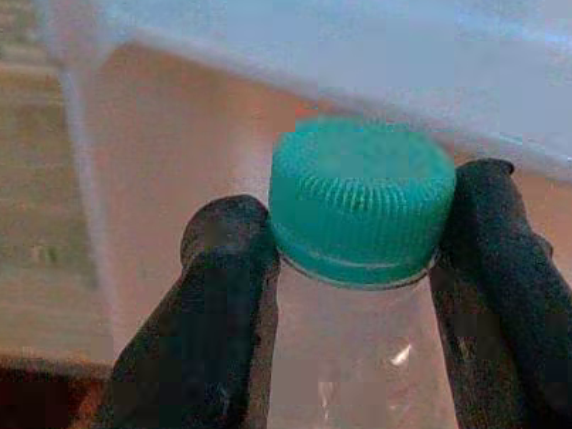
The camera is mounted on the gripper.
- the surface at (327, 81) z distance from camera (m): 0.15
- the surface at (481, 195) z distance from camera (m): 0.09
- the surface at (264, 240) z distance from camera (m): 0.09
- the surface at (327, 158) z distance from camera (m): 0.09
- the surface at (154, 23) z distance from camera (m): 0.18
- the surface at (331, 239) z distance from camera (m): 0.09
